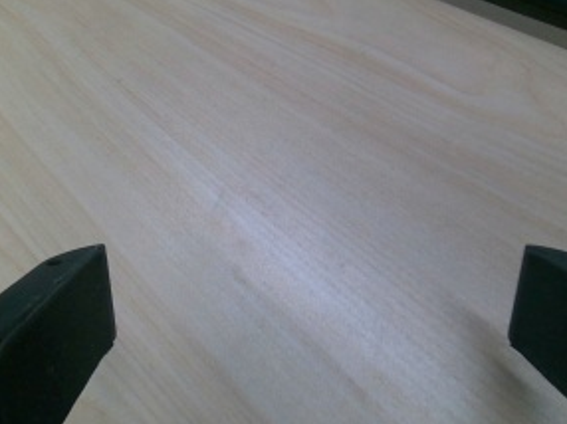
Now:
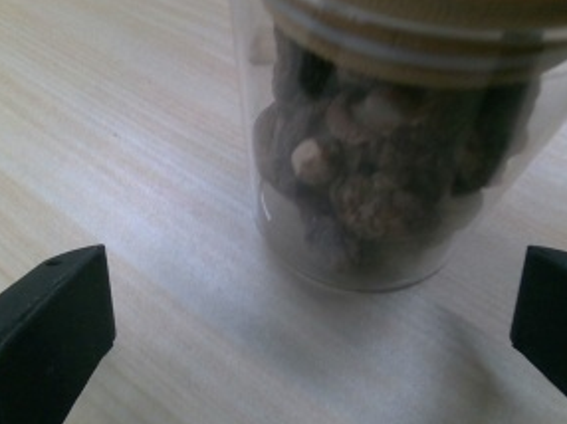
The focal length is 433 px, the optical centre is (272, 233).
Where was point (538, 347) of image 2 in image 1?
on the gripper
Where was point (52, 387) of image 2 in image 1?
on the gripper
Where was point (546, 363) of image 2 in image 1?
on the gripper
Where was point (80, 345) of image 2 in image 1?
on the gripper
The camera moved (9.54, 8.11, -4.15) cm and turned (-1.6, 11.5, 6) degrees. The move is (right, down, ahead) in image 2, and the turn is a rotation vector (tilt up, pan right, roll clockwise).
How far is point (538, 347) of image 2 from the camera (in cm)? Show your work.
Same point in image 1: it moves with the camera, so can't triangulate
Estimated depth ≈ 8.2 cm
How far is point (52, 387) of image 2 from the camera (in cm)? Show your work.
Same point in image 1: it moves with the camera, so can't triangulate
Estimated depth ≈ 6.9 cm
